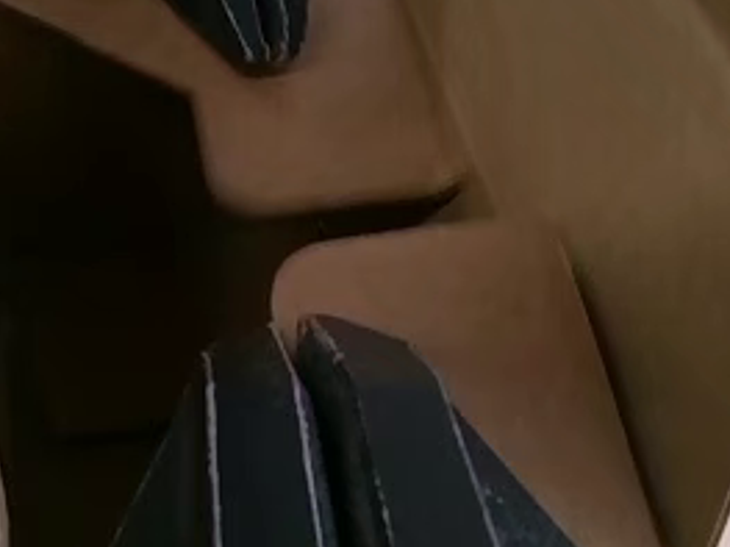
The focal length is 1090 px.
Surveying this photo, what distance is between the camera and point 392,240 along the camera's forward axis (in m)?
0.129

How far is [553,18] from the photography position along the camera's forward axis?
0.391ft

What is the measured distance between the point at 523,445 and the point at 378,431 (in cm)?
4.4

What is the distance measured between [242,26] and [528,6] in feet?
0.114

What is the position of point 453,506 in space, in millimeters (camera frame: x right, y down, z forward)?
(5, 14, 68)

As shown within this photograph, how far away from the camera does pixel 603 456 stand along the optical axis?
4.52 inches

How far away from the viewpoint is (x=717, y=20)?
0.099 m

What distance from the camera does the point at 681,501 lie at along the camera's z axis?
0.110m

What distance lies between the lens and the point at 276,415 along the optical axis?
73mm

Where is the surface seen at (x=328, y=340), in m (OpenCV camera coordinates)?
(-0.003, 0.005, 0.086)

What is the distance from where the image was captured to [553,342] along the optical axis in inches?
4.69

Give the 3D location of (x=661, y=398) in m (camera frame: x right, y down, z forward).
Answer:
(0.029, 0.012, 0.113)

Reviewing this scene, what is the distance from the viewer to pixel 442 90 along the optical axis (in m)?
0.138

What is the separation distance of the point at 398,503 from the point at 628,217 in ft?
0.172

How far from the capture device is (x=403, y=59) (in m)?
0.143

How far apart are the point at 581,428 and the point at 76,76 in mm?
78

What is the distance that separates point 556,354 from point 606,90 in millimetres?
27
